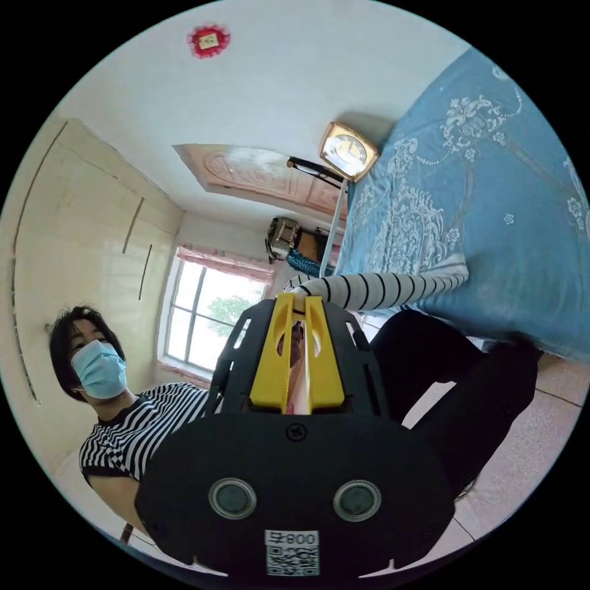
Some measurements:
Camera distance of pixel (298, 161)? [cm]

146.1cm

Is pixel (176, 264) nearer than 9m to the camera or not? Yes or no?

yes

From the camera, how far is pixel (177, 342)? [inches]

162.6in

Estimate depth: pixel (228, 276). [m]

4.104m

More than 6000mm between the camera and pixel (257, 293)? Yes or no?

no

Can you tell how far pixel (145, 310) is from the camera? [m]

3.201m

